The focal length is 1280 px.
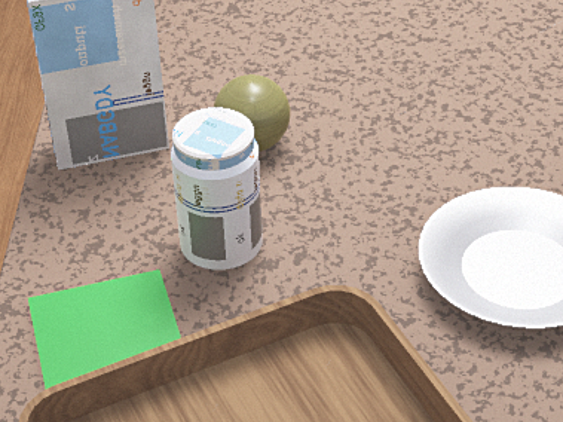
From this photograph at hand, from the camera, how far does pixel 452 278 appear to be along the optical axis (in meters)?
0.973

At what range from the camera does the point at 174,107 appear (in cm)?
116.0

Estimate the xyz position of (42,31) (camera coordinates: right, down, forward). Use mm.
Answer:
(-190, -142, 1003)

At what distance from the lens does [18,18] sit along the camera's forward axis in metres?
2.754

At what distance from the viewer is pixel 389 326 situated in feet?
2.958

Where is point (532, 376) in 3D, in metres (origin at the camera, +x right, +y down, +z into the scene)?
(0.177, 0.117, 0.913)

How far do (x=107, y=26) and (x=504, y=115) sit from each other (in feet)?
1.193

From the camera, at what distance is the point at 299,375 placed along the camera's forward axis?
2.999ft

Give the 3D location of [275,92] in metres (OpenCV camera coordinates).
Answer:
(-0.005, -0.100, 1.074)

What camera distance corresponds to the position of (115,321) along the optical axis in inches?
37.67

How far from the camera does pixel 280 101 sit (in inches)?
42.28

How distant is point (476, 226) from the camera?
1.019 metres

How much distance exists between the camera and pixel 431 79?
46.51 inches
